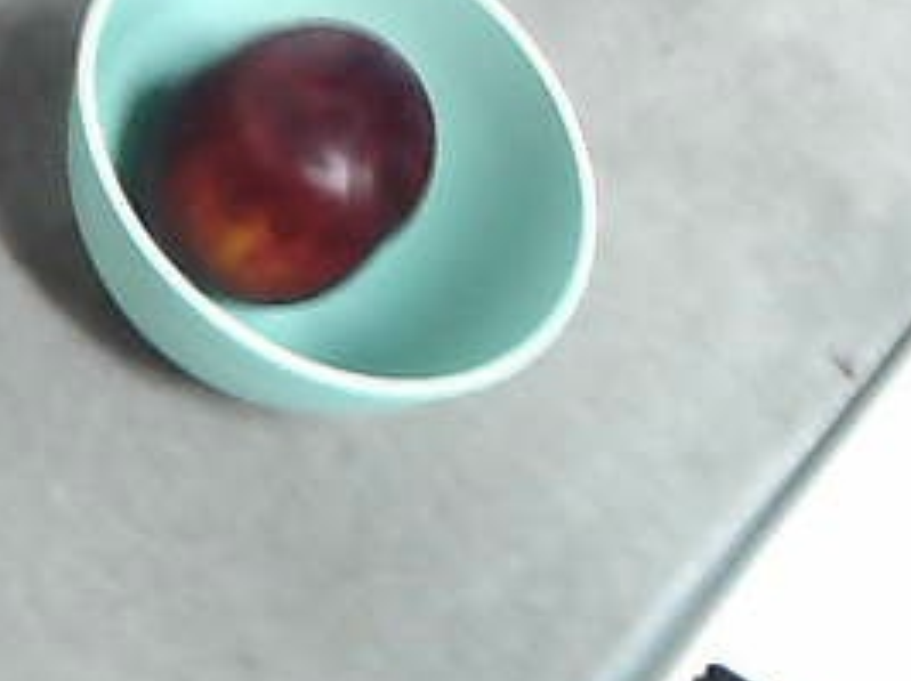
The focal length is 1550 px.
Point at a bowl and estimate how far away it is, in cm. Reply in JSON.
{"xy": [494, 326], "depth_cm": 34.1}
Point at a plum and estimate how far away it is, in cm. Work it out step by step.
Location: (299, 159)
Opposite edges: (200, 76), (380, 244)
Size in the image = √((380 - 200)² + (244 - 76)²) = 246 px
Physical size ≈ 5.4 cm
Depth = focal length × physical size / size in the image = 1550 × 5.4 / 246 = 34.0 cm
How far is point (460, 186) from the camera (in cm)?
37.6
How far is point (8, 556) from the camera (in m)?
0.317
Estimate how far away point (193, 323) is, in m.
0.317
